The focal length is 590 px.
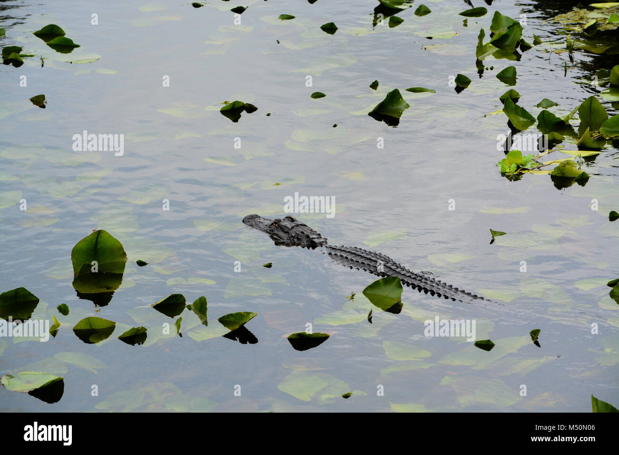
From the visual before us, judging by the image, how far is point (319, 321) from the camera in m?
3.71

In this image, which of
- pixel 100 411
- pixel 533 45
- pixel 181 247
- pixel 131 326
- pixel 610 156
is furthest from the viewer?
pixel 533 45

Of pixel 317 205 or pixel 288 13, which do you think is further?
pixel 288 13

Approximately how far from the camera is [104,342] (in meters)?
3.48

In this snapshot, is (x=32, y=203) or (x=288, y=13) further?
(x=288, y=13)

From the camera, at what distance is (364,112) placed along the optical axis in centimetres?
626

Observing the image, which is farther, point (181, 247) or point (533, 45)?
point (533, 45)

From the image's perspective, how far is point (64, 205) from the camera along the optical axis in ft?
15.7

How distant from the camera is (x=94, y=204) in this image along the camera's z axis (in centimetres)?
480

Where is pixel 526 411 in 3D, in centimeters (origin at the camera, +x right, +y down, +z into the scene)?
(111, 95, 304)

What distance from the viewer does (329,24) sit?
311 inches

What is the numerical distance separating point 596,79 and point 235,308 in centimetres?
521

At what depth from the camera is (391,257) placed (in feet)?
14.5

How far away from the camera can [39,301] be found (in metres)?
3.78

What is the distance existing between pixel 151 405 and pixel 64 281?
54.7 inches

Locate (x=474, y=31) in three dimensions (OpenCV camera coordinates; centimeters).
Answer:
(227, -270, 813)

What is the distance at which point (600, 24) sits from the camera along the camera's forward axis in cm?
819

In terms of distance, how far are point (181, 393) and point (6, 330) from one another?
1229 mm

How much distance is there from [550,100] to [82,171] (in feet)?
15.5

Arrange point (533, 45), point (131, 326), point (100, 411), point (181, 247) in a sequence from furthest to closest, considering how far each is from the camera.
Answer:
1. point (533, 45)
2. point (181, 247)
3. point (131, 326)
4. point (100, 411)

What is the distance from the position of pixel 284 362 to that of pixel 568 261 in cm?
218

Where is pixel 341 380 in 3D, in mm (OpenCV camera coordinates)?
(173, 838, 3240)

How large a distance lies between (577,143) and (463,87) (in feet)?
5.40
